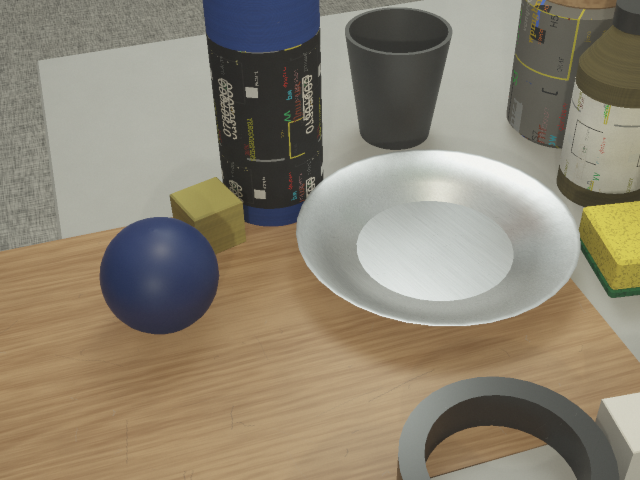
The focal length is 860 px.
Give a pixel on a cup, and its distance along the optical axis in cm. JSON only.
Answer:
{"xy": [396, 78], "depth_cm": 59.6}

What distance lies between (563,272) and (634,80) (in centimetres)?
12.7

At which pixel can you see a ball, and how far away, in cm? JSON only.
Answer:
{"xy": [159, 275], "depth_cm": 45.4}

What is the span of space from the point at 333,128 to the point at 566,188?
18.5cm

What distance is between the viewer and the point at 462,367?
473mm

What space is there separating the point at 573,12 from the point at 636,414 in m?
0.29

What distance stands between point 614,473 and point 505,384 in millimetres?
67

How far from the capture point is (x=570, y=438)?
16.27 inches

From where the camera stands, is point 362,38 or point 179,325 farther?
point 362,38

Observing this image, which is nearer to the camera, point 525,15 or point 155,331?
point 155,331

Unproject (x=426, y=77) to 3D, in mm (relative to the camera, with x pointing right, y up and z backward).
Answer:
(75, 114, -601)

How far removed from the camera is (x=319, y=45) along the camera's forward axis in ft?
1.71

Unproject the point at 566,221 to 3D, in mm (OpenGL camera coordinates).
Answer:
(155, 12, -539)

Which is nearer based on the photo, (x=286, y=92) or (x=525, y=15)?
(x=286, y=92)

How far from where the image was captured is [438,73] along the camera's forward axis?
0.61m

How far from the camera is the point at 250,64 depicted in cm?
49.7

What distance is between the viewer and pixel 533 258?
0.53m

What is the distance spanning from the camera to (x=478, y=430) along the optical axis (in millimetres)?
439

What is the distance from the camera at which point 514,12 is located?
0.82 m
